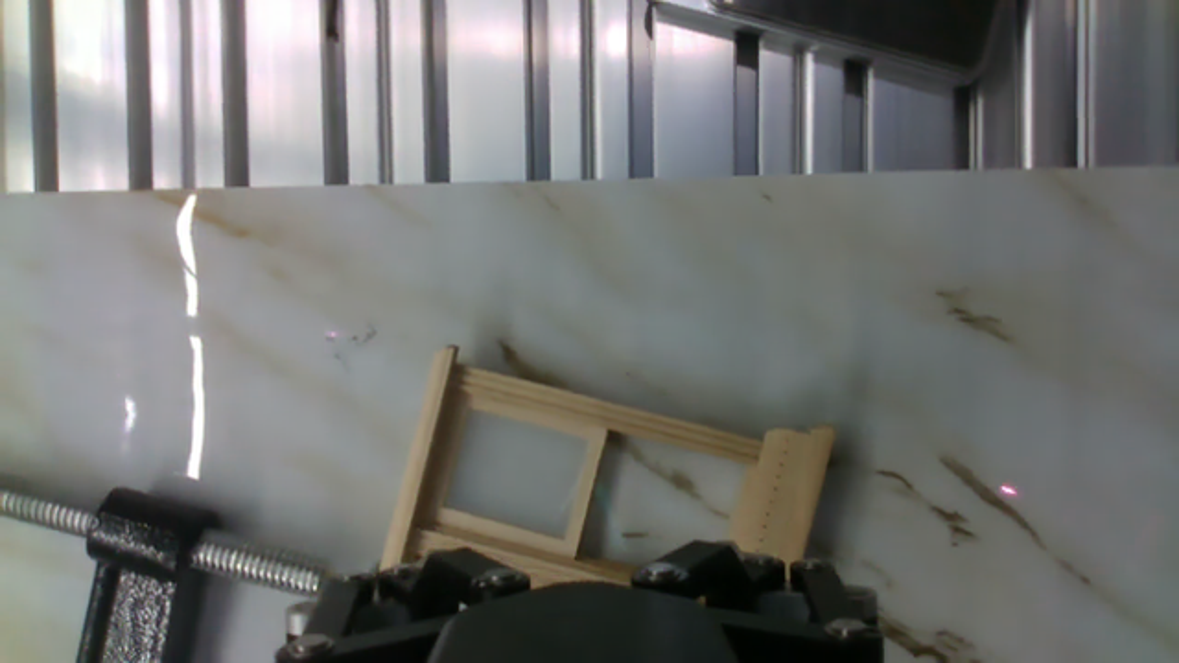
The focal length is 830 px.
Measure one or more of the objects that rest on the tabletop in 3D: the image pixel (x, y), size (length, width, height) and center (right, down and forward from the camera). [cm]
1. wooden frame: [783, 479], [14.8, 7.8, 2.3], [0.6, 5.9, 31.1] cm

